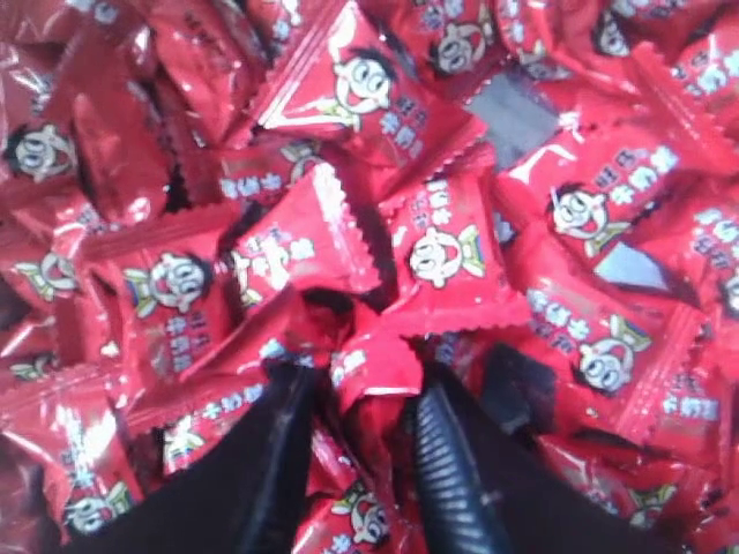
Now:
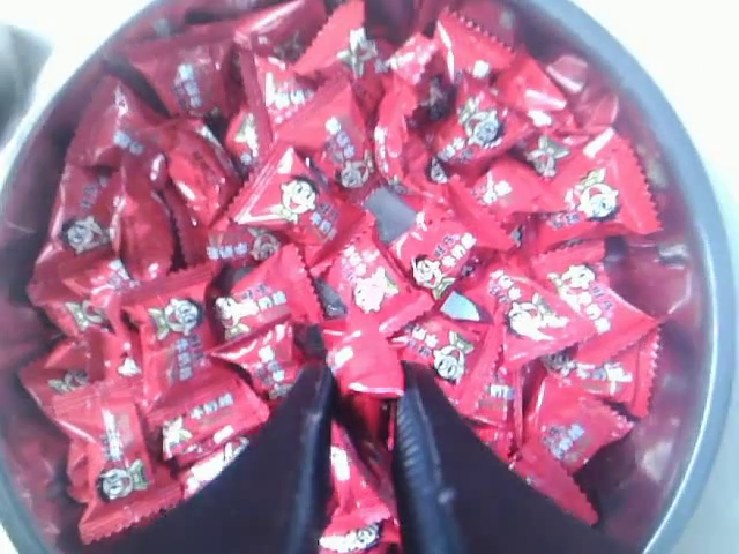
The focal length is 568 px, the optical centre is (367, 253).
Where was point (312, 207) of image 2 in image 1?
[384, 103]
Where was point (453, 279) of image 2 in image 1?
[626, 225]
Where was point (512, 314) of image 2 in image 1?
[732, 285]
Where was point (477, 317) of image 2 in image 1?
[662, 287]
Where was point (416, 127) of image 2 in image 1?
out of view
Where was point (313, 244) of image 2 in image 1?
[384, 165]
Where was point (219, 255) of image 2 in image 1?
[240, 185]
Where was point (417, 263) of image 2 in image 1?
[561, 198]
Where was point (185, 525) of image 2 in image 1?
on the gripper
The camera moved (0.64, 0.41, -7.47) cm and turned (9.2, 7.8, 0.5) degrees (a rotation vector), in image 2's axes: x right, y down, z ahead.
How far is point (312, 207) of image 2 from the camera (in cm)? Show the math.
Match in image 1: (384, 103)
Lens distortion: small
Without the rotation = (384, 103) rotated by (-9.2, -7.8, -0.5) degrees = (306, 197)
Parallax in y = 197 - 207 = -10 px
Pixels from centre = 197 - 253 = -56 px
Depth = (focal length · move down - pixels from centre · move ahead) / parallax = (568 · 0.41 - (-56) · (-7.47)) / (-10) = (232.88 - 418.32) / (-10) = -185.44 / (-10) = 18.5 cm
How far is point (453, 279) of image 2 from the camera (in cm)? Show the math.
Match in image 1: (626, 225)
Lens distortion: small
Without the rotation = (626, 225) rotated by (-9.2, -7.8, -0.5) degrees = (539, 314)
Parallax in x = 539 - 453 = 86 px
Pixels from centre = 539 - 367 = 172 px
Depth = (focal length · move right - pixels from centre · move ahead) / parallax = (568 · 0.64 - 172 · (-7.47)) / 86 = (363.52 - (-1284.84)) / 86 = 1648.36 / 86 = 19.2 cm
